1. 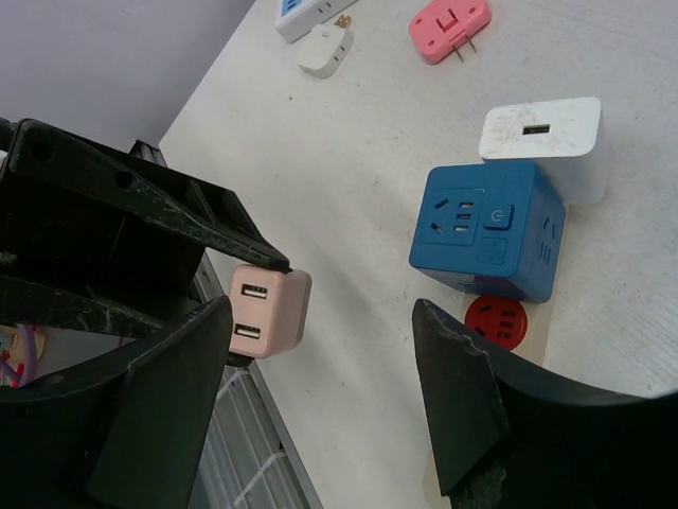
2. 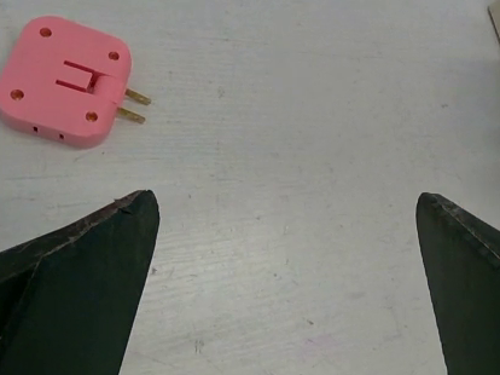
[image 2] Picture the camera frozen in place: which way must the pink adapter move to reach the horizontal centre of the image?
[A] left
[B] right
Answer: B
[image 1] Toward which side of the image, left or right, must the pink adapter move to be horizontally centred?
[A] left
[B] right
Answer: A
